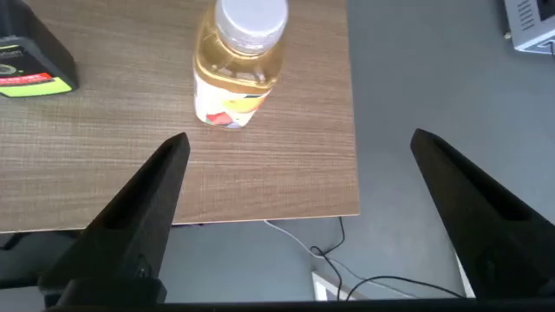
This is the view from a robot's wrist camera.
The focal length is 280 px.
| the surface at (141, 76) depth from viewpoint | 31.3 centimetres. |
| depth difference (the surface at (403, 129) farther than the surface at (251, 279)) | 36.6 centimetres. |
| range to the surface at (225, 19) | 15.9 centimetres. |
